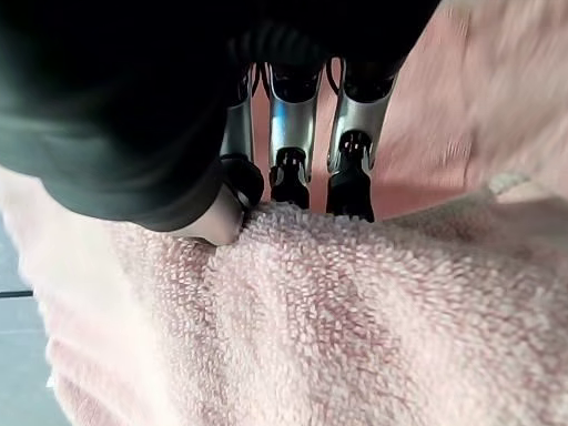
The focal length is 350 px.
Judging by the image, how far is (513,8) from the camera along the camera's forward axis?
21.1 centimetres

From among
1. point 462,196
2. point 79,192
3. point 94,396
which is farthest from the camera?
point 94,396

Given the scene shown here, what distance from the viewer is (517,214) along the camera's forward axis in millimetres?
130

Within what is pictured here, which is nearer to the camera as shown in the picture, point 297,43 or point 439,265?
point 297,43

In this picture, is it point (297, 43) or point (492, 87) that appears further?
point (492, 87)

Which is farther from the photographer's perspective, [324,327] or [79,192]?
[324,327]

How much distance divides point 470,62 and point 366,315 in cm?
17.8

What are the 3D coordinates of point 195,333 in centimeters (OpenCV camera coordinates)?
(-2.6, 3.5, 9.7)

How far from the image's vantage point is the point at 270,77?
5.19 inches

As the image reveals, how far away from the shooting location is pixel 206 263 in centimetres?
9.9

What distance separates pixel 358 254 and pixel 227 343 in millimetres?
46

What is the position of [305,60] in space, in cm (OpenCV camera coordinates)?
(0.5, -3.3, 8.1)

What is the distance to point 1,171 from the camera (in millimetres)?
223

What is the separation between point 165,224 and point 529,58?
22.1cm

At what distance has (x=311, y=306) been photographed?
0.314 feet

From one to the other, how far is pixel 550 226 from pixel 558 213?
0.013 m

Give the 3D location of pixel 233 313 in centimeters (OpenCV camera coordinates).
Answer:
(-1.4, 2.9, 9.7)

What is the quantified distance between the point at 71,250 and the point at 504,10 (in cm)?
27.5

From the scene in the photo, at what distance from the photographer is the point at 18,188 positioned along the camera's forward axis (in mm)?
218

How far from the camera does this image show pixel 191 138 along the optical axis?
67mm

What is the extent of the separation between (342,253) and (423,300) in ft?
0.086

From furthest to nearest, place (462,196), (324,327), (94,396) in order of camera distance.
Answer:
(94,396), (462,196), (324,327)

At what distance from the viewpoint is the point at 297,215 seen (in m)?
0.104
